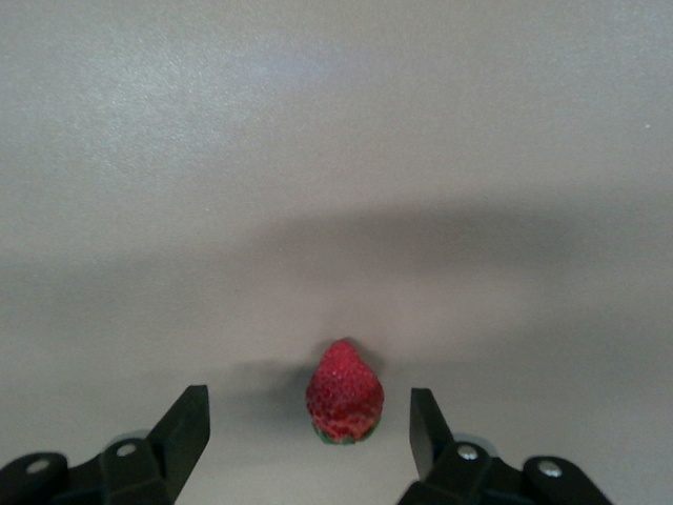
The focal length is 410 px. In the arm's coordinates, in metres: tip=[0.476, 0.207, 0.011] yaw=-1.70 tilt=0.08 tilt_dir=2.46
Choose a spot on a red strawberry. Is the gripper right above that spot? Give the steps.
Red strawberry: pixel (344, 391)
Going straight down, the gripper lands at: (312, 402)
Gap right in the picture ≈ 0.013 m
Gap up in the picture ≈ 0.008 m
Picture right, in the arm's axes = (cos(yaw), sin(yaw)) = (cos(-1.70), sin(-1.70)) = (-0.129, -0.992)
Picture up, in the arm's axes = (-sin(yaw), cos(yaw)) = (0.992, -0.129)
Move = gap right · picture right + gap up · picture up = 0.013 · (-0.129, -0.992) + 0.008 · (0.992, -0.129) = (0.006, -0.014) m
Target = tip + move = (0.476, 0.207) + (0.006, -0.014) = (0.482, 0.193) m
Distance to move = √(0.006² + (-0.014)²) = 0.015 m
Lined up (within 0.02 m)? 0.015 < 0.02, so yes
